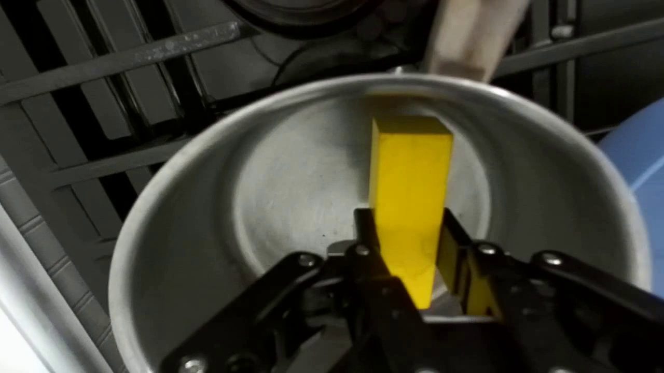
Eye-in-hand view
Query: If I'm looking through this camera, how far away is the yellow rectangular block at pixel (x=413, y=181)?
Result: 0.153 m, roughly.
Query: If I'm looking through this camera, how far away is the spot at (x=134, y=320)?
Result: 0.150 m, roughly.
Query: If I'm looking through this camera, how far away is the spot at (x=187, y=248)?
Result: 0.183 m, roughly.
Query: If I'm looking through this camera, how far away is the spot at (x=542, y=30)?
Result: 0.189 m, roughly.
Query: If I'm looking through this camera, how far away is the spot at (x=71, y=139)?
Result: 0.217 m, roughly.
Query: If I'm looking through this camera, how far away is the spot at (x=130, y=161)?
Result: 0.216 m, roughly.
